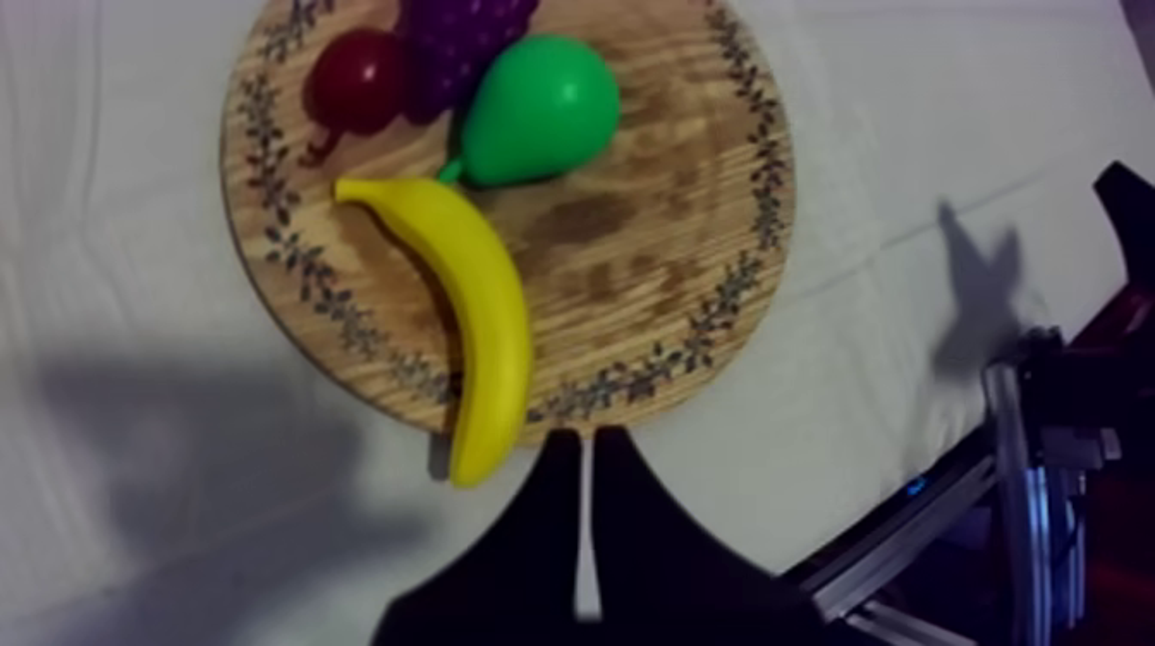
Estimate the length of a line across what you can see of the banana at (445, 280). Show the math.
Real size ≈ 13.8 cm
Opposite edges: (403, 177), (513, 448)
Size in the image = √((513 − 403)² + (448 − 177)²) = 292 px
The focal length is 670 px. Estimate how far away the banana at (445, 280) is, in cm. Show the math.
Depth = focal length × real size ÷ size in the image = 670 × 13.8 ÷ 292 = 31.7 cm
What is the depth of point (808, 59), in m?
0.43
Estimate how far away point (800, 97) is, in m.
0.42
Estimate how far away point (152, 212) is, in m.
0.28
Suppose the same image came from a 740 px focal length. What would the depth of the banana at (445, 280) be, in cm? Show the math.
Depth = focal length × real size ÷ size in the image = 740 × 13.8 ÷ 292 = 35.0 cm
